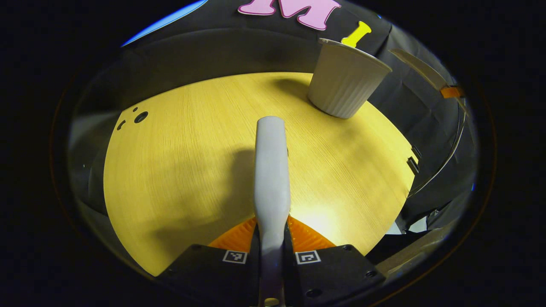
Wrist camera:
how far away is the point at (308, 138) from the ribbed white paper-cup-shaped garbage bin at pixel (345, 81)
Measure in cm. 19.3 centimeters
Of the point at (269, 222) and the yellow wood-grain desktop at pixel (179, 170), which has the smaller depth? The point at (269, 222)
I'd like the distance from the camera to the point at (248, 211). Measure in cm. 19.1 centimeters
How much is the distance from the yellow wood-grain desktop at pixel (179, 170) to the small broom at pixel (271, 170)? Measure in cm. 18.5 centimeters
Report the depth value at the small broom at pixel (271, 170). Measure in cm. 12.0 centimeters
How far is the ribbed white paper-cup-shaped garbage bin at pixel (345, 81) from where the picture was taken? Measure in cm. 24.5 centimeters
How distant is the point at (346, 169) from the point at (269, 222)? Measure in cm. 23.3 centimeters
